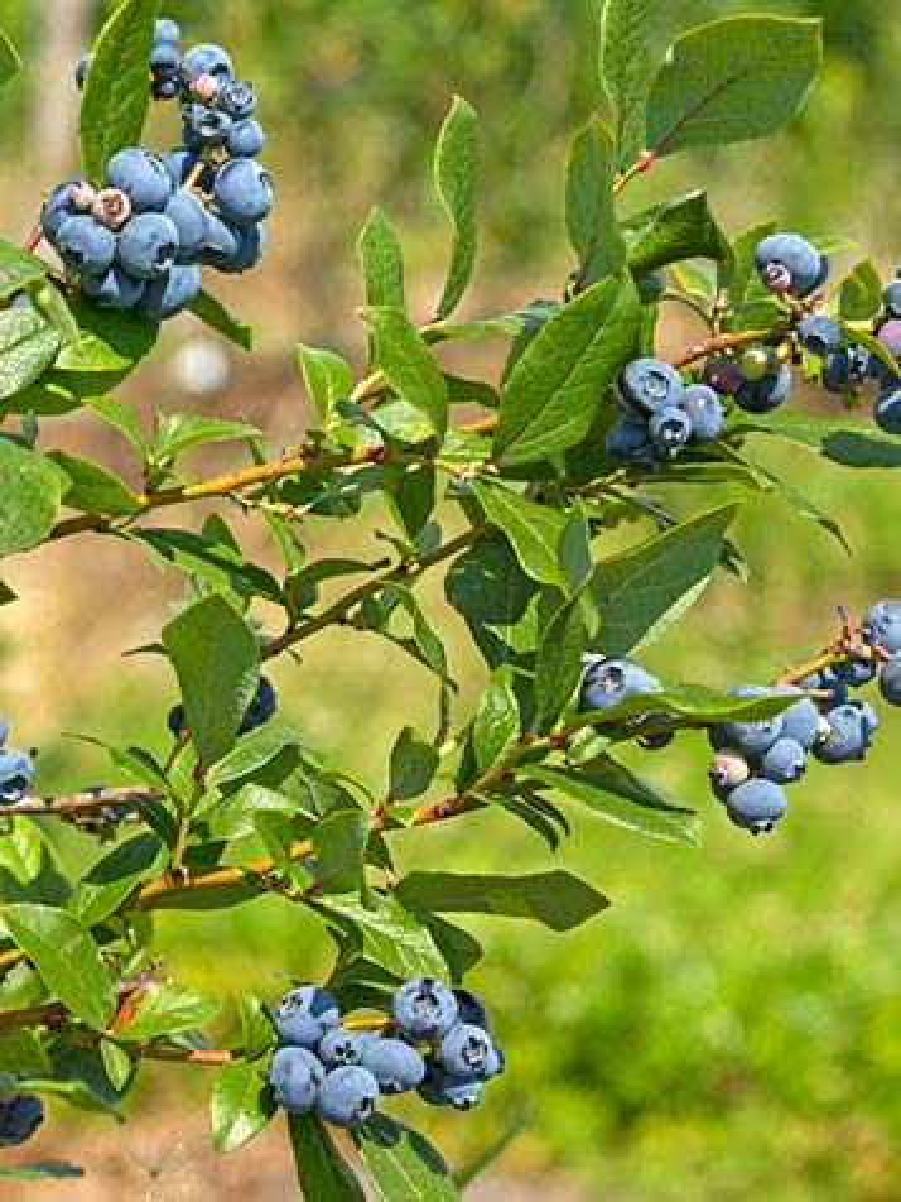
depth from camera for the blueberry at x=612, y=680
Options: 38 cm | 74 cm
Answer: 74 cm
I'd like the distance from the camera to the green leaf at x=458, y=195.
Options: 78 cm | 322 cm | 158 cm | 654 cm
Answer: 78 cm
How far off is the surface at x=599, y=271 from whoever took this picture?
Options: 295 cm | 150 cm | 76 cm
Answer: 76 cm
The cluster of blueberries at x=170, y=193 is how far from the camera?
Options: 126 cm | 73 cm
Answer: 73 cm
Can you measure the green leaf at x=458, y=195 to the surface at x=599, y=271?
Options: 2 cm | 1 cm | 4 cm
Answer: 4 cm
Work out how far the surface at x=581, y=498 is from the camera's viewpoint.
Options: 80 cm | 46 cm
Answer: 80 cm
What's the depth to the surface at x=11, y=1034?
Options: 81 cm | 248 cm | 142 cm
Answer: 81 cm
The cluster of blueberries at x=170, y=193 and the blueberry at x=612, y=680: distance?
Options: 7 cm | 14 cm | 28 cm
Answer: 14 cm
